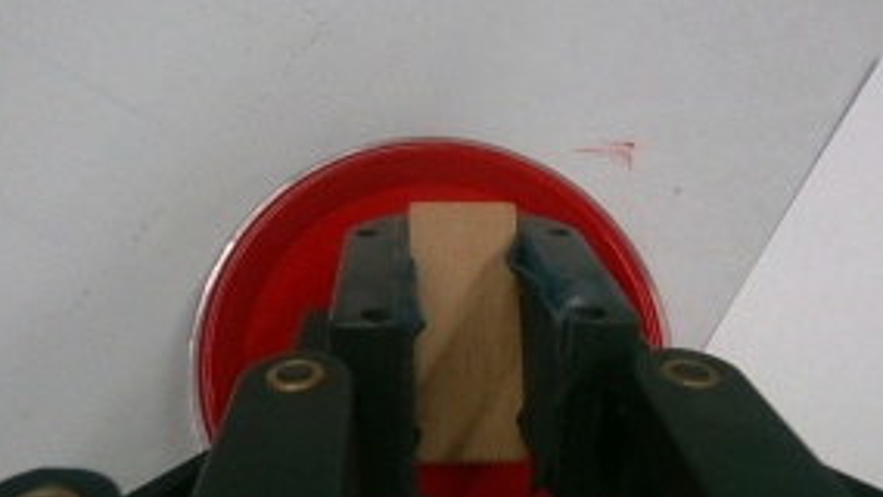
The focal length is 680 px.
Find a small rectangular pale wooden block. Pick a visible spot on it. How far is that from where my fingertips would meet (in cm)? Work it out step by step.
Where the fingertips would meet: pixel (453, 291), depth ≈ 10.8 cm
Small rectangular pale wooden block: pixel (467, 327), depth ≈ 9.9 cm
Forward = object depth - fingertip depth = 9.9 - 10.8 = -0.9 cm
Right of the fingertips ≈ 0.2 cm
Down from the fingertips ≈ 0.6 cm
Straight-line distance = sqrt(forward^2 + right^2 + down^2) = sqrt((-0.9)^2 + 0.2^2 + 0.6^2) = 1.1 cm
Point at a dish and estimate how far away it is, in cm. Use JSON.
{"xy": [278, 274], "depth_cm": 11.4}
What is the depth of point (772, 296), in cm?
12.8
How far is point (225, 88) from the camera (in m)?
0.136
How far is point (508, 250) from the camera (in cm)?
10.0
